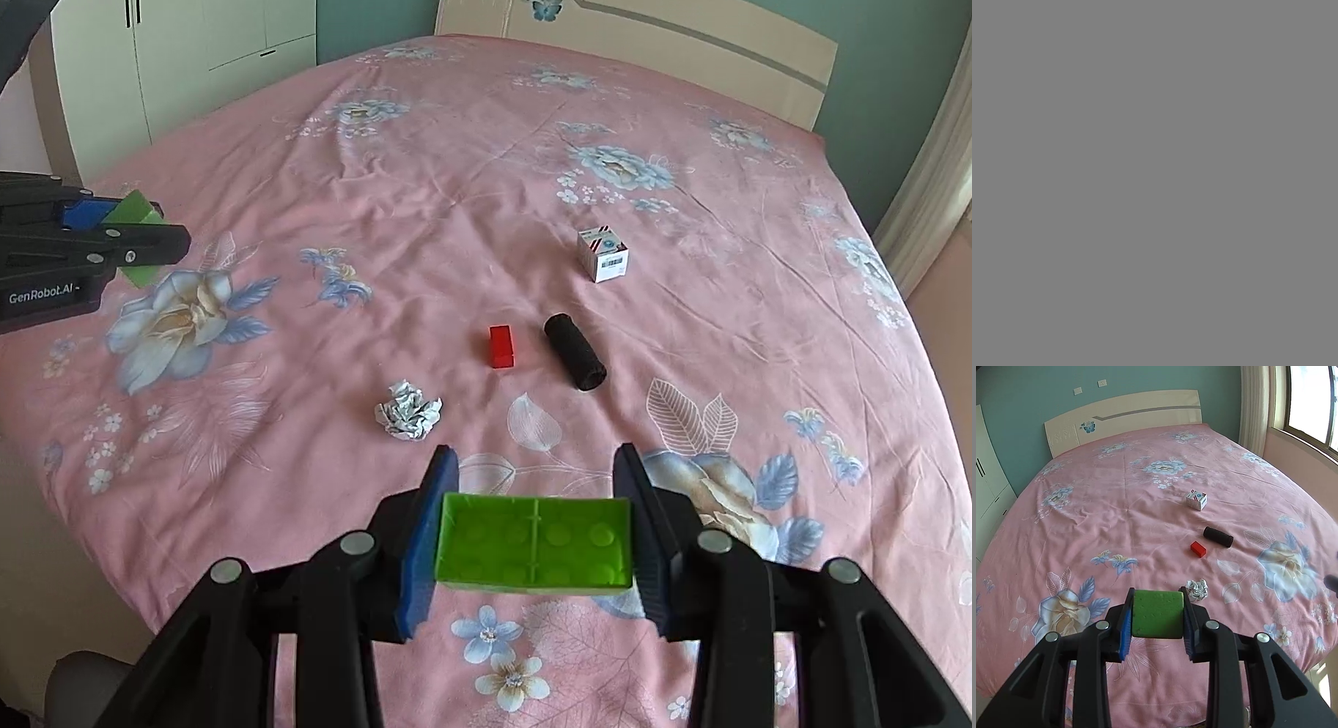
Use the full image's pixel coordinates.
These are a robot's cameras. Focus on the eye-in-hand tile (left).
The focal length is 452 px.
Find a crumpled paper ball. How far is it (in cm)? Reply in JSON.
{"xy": [407, 410], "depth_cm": 36.3}
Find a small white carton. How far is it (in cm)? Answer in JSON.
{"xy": [603, 253], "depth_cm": 53.5}
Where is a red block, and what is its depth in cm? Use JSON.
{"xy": [500, 346], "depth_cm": 45.0}
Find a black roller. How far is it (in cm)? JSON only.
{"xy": [574, 354], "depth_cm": 45.3}
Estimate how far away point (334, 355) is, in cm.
42.6
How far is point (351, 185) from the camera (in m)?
0.642
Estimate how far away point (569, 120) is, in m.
1.009
